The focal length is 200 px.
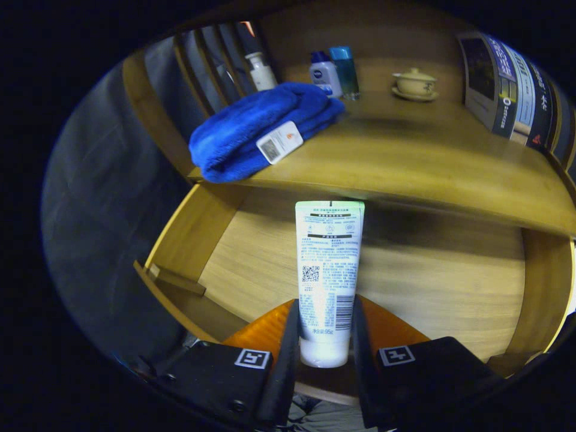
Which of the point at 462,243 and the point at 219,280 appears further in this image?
the point at 219,280

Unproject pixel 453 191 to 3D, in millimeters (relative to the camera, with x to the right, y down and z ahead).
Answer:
(130, -25, 115)

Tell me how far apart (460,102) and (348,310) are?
0.488m

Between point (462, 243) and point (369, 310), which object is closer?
point (369, 310)

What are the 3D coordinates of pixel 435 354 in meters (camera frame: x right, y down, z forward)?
(0.055, 0.064, 0.041)

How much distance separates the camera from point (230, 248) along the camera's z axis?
331mm

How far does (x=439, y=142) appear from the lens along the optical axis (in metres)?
0.157

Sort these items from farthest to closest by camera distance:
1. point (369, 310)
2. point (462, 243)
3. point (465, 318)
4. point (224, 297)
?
1. point (224, 297)
2. point (462, 243)
3. point (465, 318)
4. point (369, 310)

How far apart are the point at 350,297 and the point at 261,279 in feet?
0.630

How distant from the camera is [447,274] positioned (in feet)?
0.566

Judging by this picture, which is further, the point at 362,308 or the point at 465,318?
the point at 465,318

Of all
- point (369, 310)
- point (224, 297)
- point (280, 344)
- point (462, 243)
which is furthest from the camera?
point (224, 297)

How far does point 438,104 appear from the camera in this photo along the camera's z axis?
227 millimetres

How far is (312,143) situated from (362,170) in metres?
0.089

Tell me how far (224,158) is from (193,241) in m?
0.194

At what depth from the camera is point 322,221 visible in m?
0.110

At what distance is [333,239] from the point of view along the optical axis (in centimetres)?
10.8

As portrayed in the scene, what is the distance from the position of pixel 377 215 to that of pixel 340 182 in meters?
0.132

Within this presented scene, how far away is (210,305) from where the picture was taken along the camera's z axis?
251 mm

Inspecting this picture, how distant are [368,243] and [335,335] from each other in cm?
16.7

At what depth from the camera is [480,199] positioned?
0.327ft

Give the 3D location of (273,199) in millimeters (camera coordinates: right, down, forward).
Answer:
(-27, -35, 363)

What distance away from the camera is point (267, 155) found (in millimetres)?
203
